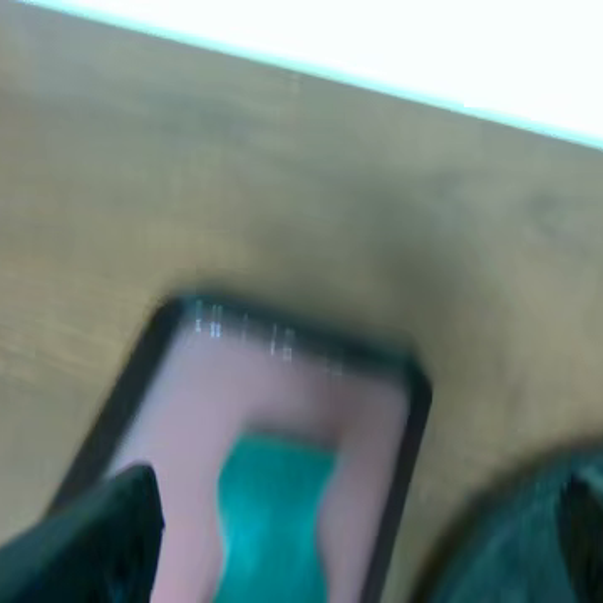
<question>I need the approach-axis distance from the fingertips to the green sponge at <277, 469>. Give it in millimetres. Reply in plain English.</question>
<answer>Looking down the gripper's axis, the fingertips are behind the green sponge at <277, 469> by 174 mm.</answer>
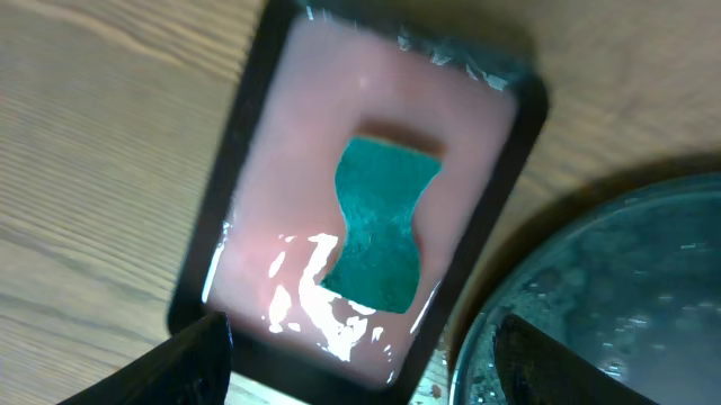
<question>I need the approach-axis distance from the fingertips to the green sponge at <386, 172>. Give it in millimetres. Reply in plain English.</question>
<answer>Looking down the gripper's axis, the fingertips are behind the green sponge at <386, 172> by 157 mm.</answer>
